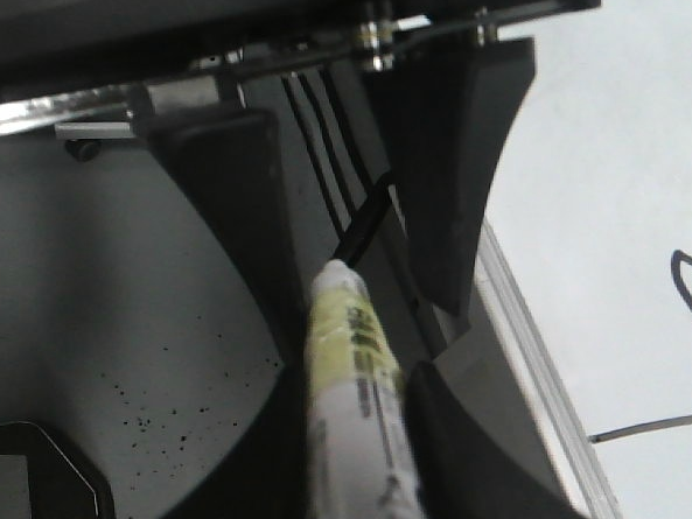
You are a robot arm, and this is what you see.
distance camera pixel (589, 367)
0.264 meters
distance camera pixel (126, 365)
1.162 meters
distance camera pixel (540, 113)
0.311 meters
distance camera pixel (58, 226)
1.207 meters
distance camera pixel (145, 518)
0.967 meters
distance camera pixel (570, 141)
0.299 meters
